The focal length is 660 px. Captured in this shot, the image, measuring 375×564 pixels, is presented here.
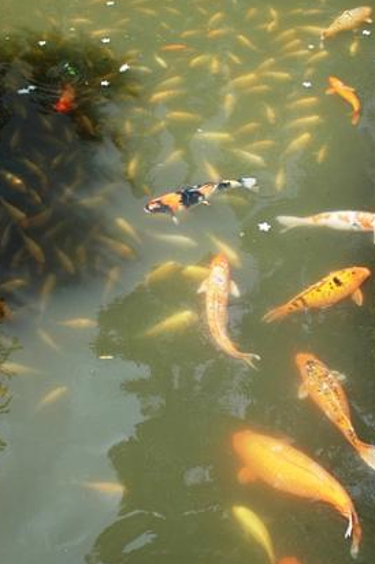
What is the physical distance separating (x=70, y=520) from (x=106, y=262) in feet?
6.73

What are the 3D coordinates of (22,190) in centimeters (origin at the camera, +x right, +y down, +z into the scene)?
(-147, -81, 589)

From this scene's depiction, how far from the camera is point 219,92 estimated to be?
7060mm

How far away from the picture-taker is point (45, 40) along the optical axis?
25.9 feet

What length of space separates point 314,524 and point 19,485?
1.71m

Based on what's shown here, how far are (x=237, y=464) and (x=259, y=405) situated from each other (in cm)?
45

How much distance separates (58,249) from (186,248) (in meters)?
1.03

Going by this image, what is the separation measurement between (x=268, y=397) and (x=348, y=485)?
0.73 meters

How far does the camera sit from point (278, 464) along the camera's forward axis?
3.84m

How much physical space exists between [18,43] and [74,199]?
10.3 ft

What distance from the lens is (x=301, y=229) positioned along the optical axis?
5.43 m

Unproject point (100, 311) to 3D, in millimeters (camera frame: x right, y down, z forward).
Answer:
(-637, 213, 4883)

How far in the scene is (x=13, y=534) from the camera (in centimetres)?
378

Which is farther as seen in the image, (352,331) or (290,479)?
(352,331)

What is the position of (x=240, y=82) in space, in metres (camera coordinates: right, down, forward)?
(0.58, -2.19, 7.15)

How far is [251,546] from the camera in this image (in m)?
3.65

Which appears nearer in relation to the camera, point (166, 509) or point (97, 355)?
point (166, 509)

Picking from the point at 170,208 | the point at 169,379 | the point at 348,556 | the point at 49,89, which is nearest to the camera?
the point at 348,556

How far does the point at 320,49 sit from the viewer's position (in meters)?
7.64

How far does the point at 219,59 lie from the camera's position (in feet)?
24.8

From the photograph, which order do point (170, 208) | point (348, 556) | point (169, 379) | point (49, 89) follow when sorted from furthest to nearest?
point (49, 89)
point (170, 208)
point (169, 379)
point (348, 556)

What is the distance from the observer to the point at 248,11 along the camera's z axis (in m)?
8.37

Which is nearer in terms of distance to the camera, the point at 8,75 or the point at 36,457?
the point at 36,457
